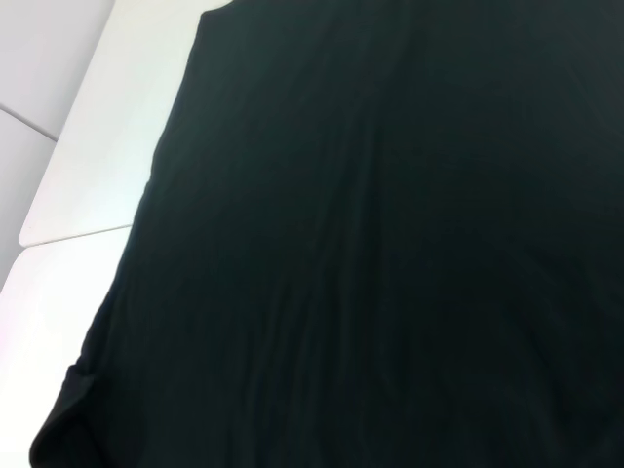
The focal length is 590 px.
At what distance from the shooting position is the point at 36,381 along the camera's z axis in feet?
1.945

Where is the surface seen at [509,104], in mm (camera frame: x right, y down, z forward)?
(123, -84, 381)

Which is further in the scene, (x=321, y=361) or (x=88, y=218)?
(x=88, y=218)

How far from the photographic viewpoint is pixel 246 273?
1.530 feet

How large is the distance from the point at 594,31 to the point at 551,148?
8.3cm

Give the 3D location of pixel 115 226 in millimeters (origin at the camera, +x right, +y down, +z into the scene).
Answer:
(-216, -10, 633)

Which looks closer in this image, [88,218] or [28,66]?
[88,218]

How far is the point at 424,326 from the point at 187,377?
203mm

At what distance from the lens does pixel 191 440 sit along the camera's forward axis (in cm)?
42.4

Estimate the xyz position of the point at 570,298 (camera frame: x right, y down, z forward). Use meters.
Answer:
(0.129, 0.032, 0.304)

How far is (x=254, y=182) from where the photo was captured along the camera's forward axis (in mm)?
512

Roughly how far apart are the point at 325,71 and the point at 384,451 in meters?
0.326

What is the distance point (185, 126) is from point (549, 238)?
423 millimetres

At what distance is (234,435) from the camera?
0.402 metres

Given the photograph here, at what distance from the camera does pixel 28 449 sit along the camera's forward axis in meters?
0.545

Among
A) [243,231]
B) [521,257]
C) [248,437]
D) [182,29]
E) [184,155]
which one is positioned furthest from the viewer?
[182,29]

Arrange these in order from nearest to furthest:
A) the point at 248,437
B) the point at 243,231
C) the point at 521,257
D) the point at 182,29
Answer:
the point at 521,257 < the point at 248,437 < the point at 243,231 < the point at 182,29

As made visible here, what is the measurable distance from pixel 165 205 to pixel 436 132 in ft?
0.974

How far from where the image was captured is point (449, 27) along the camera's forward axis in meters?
0.446

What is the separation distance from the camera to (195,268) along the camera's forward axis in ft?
1.672

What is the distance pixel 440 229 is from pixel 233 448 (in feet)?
0.655

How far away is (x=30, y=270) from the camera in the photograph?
0.714m
